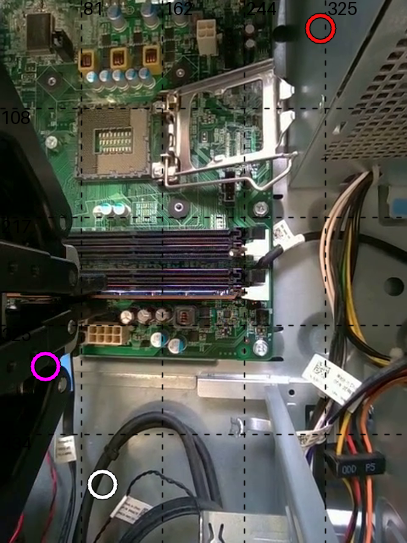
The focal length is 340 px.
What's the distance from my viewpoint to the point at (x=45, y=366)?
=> Approximately 3.7 in
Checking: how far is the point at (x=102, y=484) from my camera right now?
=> Approximately 7.7 in
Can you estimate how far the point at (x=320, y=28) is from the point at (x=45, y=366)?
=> Approximately 5.4 in
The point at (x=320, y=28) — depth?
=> Approximately 4.3 in
